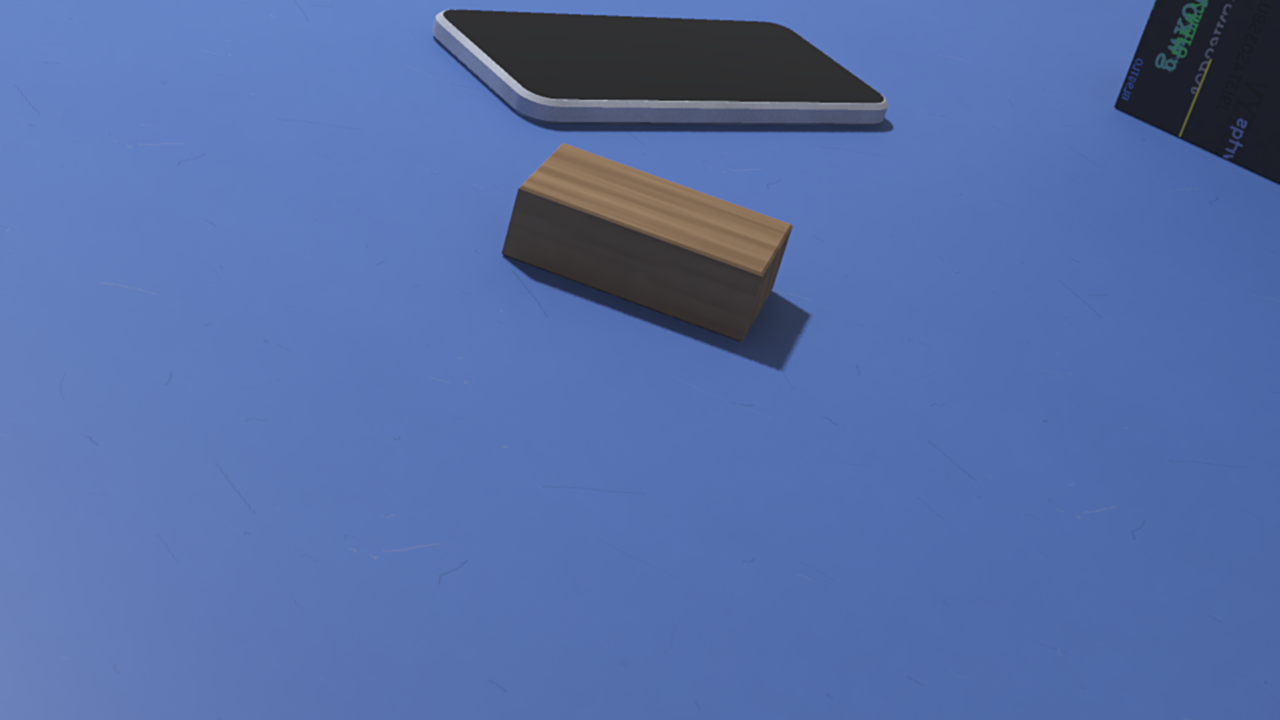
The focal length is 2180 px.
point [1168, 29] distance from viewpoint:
81.0 cm.
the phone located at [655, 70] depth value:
70.8 cm.
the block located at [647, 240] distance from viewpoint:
56.3 cm.
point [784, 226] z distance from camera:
58.9 cm.
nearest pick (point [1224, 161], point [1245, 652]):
Point [1245, 652].
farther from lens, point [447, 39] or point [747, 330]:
Point [447, 39].
